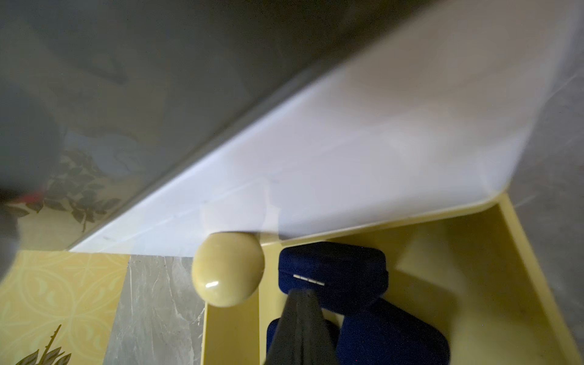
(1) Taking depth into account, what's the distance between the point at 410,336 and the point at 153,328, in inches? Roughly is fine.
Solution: approximately 16 inches
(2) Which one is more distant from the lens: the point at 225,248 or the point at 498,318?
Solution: the point at 498,318
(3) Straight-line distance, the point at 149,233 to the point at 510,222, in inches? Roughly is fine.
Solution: approximately 6 inches
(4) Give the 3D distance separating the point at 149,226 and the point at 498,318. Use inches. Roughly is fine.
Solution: approximately 7 inches
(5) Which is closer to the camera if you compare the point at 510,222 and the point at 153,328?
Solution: the point at 510,222
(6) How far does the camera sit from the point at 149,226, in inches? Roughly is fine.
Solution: approximately 3 inches
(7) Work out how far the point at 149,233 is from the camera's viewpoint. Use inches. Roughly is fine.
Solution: approximately 4 inches
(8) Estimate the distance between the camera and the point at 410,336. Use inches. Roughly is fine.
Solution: approximately 4 inches
